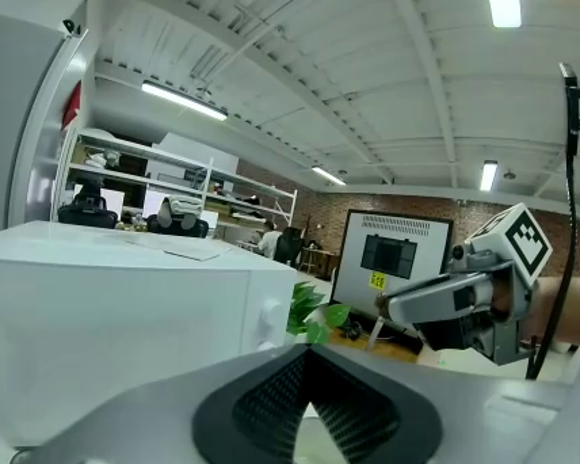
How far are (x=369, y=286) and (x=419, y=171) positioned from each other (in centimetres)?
431.6

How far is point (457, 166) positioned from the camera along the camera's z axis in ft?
10.503

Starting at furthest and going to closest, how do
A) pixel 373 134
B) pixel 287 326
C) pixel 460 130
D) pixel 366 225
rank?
pixel 373 134 > pixel 460 130 > pixel 366 225 > pixel 287 326

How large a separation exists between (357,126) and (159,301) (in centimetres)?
364.1

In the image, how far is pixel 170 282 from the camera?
20.7 cm

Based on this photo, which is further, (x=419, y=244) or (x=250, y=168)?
(x=250, y=168)

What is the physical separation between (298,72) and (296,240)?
2316 millimetres

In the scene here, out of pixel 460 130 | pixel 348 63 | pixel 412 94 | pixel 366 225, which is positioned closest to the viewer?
pixel 366 225

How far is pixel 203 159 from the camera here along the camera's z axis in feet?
13.671

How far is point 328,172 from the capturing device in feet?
14.871

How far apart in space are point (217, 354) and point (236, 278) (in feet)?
0.379

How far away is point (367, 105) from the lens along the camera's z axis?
2489 mm

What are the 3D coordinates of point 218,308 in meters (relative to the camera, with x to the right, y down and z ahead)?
(-0.095, 0.100, 0.251)

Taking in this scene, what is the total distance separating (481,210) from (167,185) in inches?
232.04

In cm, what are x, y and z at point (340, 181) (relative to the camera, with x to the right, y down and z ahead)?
(120.2, -122.7, 476.0)

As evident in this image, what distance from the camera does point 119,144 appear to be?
7.644ft

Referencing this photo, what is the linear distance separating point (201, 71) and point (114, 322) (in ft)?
10.509

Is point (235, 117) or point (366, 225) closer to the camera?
point (366, 225)

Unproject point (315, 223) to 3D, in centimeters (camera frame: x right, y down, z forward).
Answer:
(68.6, -24.7, 558.8)

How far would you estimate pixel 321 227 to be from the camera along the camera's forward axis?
544.3 centimetres

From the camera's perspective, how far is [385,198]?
15.337 feet

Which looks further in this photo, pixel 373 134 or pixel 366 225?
pixel 373 134

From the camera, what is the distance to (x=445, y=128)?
2114mm
